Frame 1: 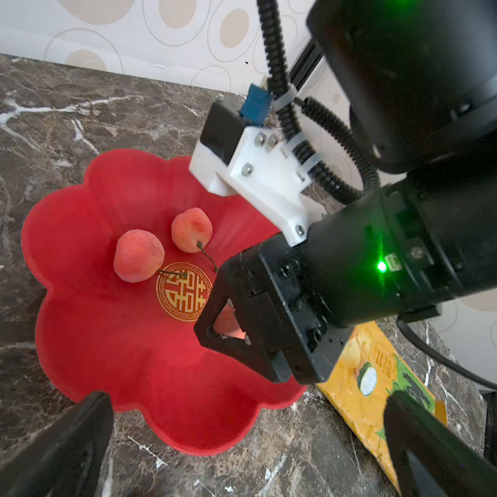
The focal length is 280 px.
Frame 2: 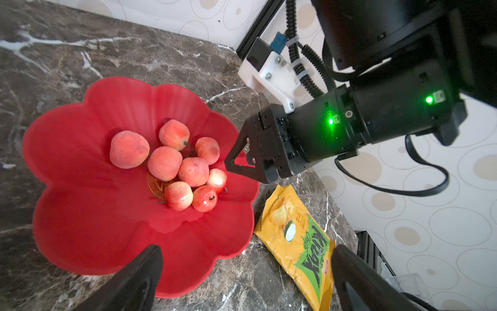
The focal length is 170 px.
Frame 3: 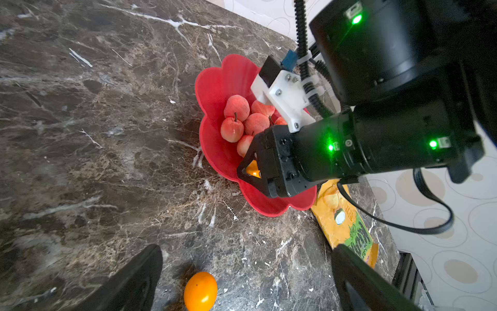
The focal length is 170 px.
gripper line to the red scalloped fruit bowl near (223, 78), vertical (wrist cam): 0.066 meters up
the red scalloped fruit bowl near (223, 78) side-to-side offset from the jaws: 0.035 meters to the left
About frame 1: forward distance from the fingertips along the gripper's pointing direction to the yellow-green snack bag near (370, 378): 0.162 meters
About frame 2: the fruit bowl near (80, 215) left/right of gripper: left
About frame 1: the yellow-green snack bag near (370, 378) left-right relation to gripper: right
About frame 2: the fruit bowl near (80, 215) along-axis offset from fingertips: 0.055 meters
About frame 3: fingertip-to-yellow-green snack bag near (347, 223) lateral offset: 0.214 meters to the right
